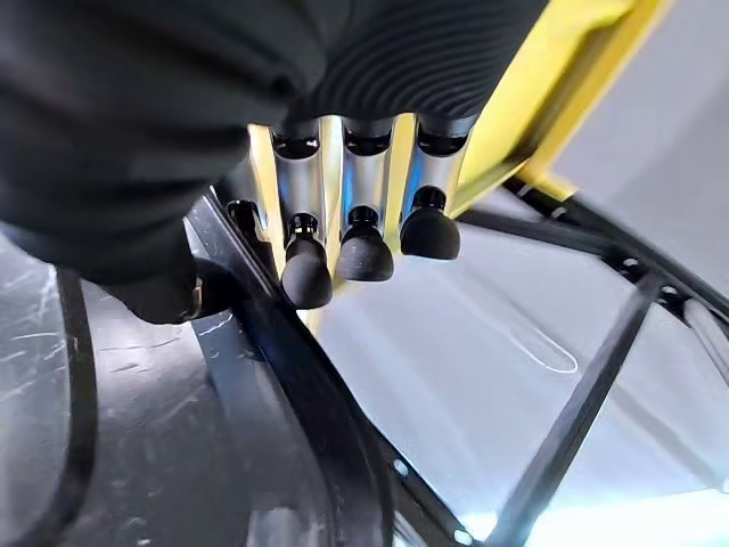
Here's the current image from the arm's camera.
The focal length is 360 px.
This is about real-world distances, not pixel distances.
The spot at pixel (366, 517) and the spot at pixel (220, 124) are ten centimetres apart.
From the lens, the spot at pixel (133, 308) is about nine centimetres away.
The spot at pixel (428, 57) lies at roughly seven centimetres from the camera.
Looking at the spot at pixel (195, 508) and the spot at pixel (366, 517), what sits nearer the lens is the spot at pixel (366, 517).
